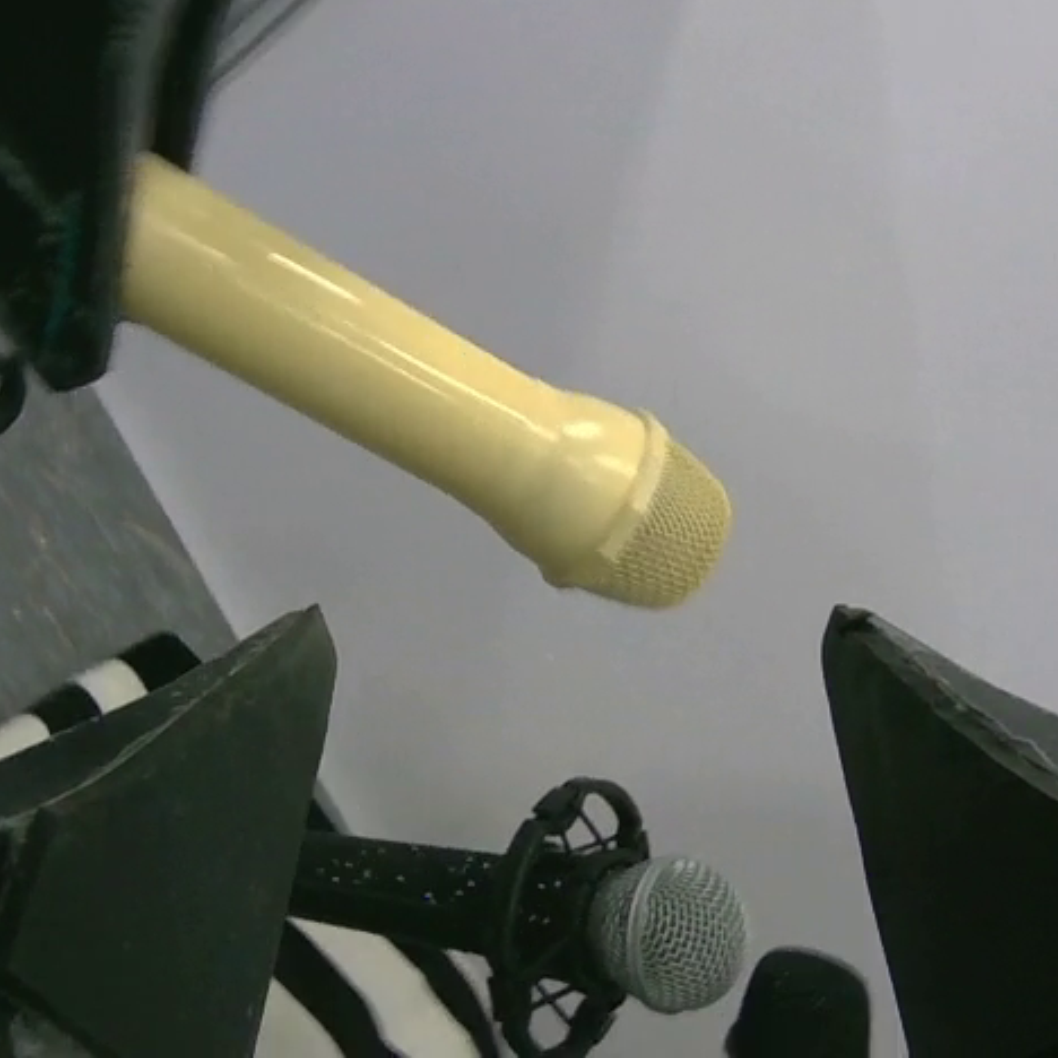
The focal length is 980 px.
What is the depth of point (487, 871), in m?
0.385
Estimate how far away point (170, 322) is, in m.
0.200
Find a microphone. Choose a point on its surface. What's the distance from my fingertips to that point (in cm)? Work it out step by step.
Where the fingertips would meet: at (577, 629), depth ≈ 15.0 cm
Microphone: at (808, 1002), depth ≈ 33.4 cm
Ahead = object depth − fingertip depth = 33.4 − 15.0 = 18.4 cm
Right of the fingertips ≈ 7.7 cm
Down from the fingertips ≈ 15.0 cm
Total distance = √(ahead² + right² + down²) = √(18.4² + 7.7² + 15.0²) = 25.0 cm
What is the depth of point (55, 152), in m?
0.170
